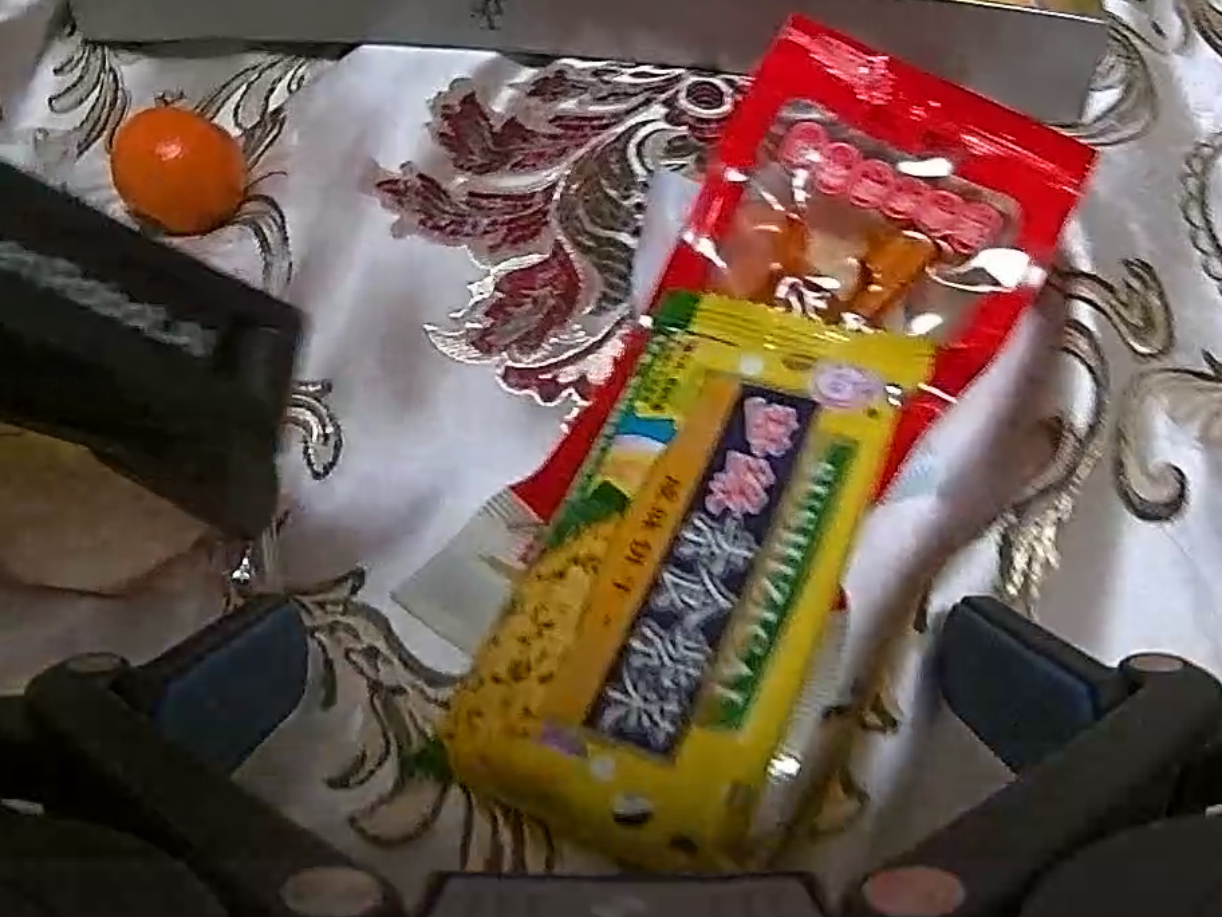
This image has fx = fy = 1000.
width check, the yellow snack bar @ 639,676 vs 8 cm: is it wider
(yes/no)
no
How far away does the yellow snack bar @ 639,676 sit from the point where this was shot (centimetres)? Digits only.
15
